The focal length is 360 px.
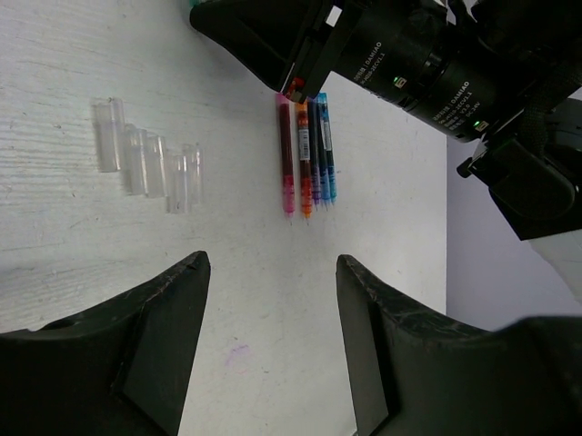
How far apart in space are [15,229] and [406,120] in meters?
0.526

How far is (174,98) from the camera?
24.6 centimetres

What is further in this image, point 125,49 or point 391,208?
point 391,208

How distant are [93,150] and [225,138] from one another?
102mm

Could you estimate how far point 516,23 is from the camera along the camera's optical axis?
0.578 ft

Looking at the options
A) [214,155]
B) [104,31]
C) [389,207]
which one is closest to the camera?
[104,31]

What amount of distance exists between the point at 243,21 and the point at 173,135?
88 mm

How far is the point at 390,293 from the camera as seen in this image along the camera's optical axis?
98mm

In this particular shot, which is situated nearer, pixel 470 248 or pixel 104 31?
pixel 104 31

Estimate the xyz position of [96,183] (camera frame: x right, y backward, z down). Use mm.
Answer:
(-111, -209, -23)

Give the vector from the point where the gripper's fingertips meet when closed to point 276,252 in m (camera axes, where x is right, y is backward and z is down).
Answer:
(-0.002, -0.186, 0.013)

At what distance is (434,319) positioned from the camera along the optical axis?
0.080 meters

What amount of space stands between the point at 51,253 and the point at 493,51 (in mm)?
267

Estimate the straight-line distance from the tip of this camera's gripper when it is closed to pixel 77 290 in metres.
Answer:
0.128

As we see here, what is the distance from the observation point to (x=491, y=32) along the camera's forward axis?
0.185 meters

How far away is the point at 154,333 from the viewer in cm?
8.9

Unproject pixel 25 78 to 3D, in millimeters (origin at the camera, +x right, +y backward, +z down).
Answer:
(-132, -180, -73)

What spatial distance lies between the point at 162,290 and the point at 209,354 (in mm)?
200

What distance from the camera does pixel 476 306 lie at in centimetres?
75.4

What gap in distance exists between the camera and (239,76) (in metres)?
0.290

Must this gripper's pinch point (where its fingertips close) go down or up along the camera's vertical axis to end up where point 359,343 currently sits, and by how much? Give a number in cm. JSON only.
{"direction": "down", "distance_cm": 1.8}

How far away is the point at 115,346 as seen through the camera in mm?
70

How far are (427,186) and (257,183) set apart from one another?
1.432ft

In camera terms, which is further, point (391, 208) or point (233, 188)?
point (391, 208)

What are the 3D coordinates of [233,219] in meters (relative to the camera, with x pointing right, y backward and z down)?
(-0.042, -0.292, -0.002)

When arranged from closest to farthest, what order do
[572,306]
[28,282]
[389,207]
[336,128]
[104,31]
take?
[28,282], [104,31], [336,128], [389,207], [572,306]

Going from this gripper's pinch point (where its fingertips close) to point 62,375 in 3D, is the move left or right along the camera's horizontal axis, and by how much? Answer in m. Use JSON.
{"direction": "left", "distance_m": 0.029}
